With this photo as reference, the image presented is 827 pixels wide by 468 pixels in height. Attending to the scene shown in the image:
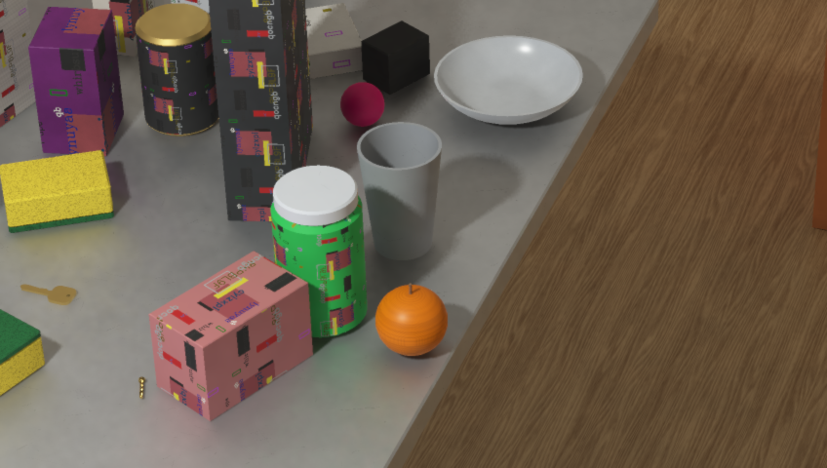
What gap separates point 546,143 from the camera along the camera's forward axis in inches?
96.33

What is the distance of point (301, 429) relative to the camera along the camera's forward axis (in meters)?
2.120

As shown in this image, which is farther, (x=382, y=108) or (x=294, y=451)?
(x=382, y=108)

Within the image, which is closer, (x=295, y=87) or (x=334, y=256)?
(x=334, y=256)

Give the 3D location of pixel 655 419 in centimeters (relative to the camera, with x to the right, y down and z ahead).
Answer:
(29.1, 22.3, 307.7)

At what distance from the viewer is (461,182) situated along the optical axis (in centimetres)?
239.9

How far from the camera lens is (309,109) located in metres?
2.450

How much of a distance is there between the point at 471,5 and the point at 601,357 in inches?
26.49

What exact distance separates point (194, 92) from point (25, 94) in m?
0.185

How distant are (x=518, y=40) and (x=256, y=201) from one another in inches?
14.02

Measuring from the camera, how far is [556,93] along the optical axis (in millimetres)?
2503

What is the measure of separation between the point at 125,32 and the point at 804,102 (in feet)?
4.399

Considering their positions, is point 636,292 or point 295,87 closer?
point 295,87

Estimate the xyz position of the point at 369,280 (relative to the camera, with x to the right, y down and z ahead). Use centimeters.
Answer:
(-4.0, 4.1, 228.1)

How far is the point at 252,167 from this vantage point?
7.617 feet

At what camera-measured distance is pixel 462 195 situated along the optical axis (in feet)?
7.815

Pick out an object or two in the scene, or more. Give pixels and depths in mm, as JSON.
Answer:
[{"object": "can", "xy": [177, 69], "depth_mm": 2425}, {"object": "ball", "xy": [362, 104], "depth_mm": 2451}]

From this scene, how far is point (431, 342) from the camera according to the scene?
216.9 centimetres
